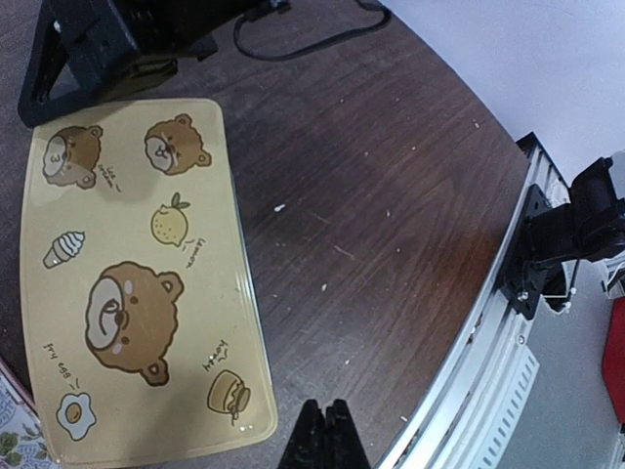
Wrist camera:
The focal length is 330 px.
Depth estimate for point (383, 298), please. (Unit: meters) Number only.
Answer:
0.244
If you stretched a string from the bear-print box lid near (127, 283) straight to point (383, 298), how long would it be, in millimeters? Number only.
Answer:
178
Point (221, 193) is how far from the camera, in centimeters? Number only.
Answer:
16.3
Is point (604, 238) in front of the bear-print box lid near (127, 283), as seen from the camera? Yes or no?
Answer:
No.
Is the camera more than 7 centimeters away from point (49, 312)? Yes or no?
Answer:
Yes.
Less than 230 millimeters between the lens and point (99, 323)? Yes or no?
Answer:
Yes.
